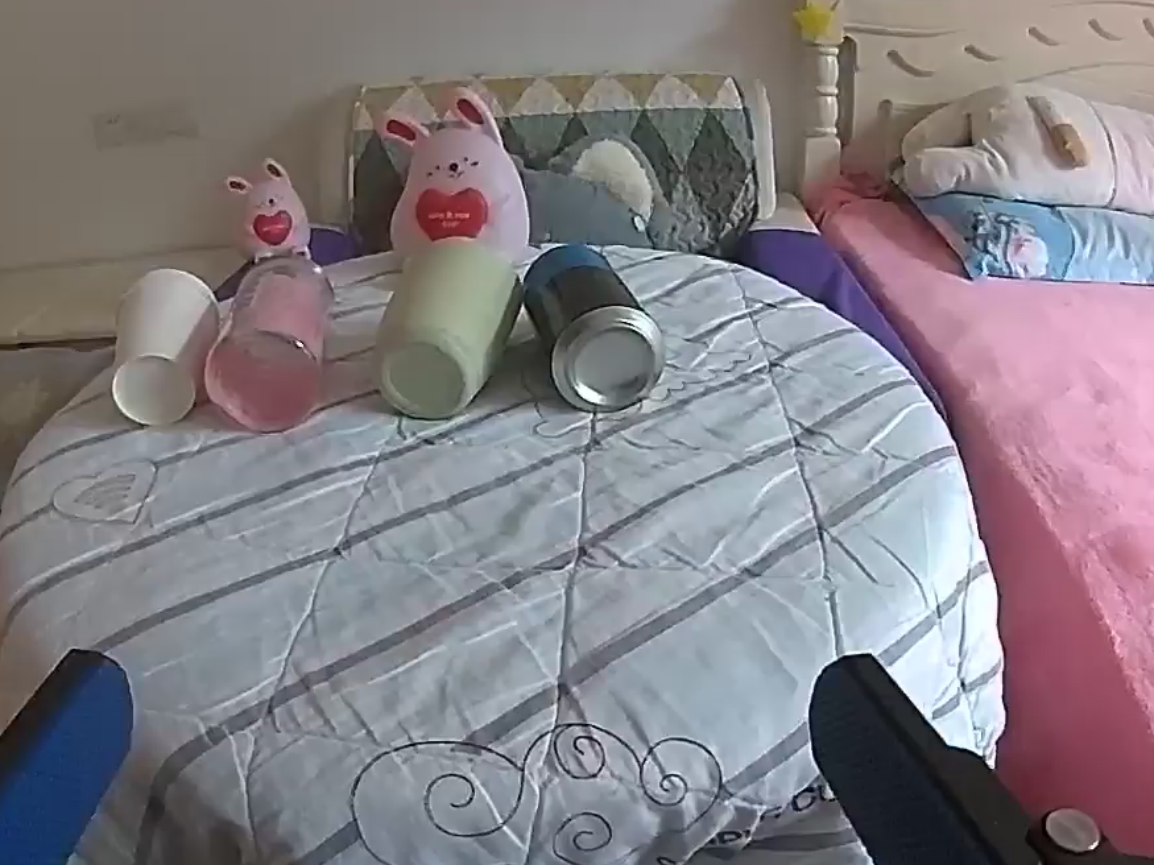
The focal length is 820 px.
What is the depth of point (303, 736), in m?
0.275
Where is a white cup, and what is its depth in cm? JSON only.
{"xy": [160, 348], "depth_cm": 46.8}
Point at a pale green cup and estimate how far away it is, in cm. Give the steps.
Pixel: (446, 335)
Edges: (385, 308), (502, 349)
Span in the image = √((502 - 385)² + (349 - 308)²) = 124 px
Physical span ≈ 7.1 cm
Distance = focal length × physical span / span in the image = 820 × 7.1 / 124 = 47.0 cm
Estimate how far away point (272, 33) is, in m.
1.431
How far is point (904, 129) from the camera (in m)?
1.259
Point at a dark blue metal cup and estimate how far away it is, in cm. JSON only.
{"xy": [595, 326], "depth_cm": 43.2}
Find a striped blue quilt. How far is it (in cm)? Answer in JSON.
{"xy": [483, 583], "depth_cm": 33.5}
